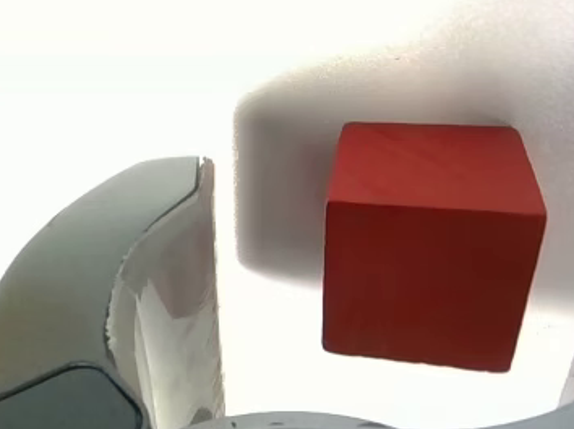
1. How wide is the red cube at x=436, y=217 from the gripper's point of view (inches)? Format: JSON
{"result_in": 1.5}
